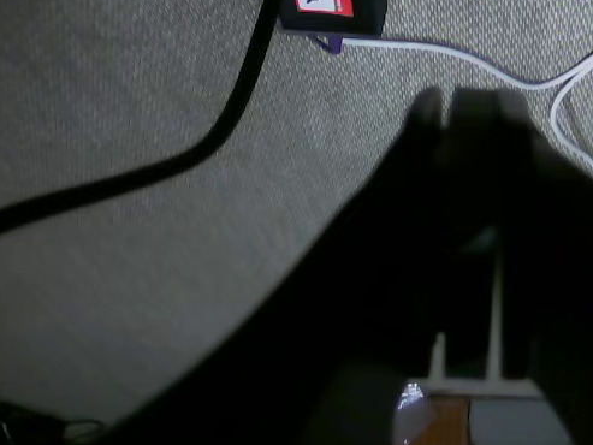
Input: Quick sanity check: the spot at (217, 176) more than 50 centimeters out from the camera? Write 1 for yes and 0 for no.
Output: 1
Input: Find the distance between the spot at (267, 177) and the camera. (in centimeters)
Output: 93.3 centimeters
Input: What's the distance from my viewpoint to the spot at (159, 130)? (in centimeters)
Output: 90.1 centimeters
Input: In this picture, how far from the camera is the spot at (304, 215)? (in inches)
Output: 39.0 inches
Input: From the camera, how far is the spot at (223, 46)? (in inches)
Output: 30.3 inches
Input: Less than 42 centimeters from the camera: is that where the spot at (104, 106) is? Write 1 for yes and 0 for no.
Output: 0
